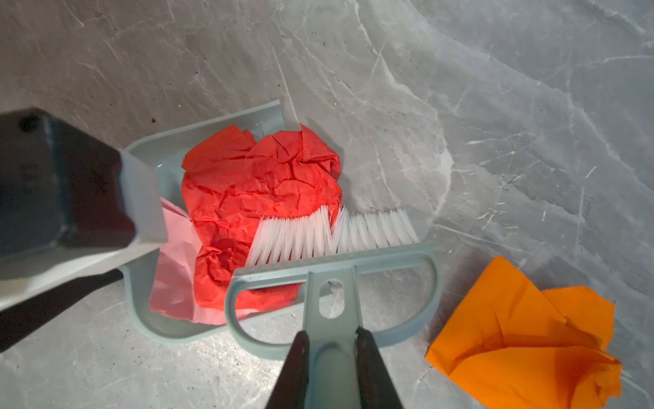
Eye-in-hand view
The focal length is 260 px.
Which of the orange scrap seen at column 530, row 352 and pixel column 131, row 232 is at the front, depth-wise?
That's pixel column 131, row 232.
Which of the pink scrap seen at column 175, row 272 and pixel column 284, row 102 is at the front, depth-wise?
That's the pink scrap seen at column 175, row 272.
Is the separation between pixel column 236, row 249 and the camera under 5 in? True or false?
false
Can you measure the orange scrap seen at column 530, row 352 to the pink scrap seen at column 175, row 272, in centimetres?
roughly 22.1 cm
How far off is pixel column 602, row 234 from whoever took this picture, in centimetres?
That's 17.6 cm.
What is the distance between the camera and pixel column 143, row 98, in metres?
I'd estimate 0.191 m.
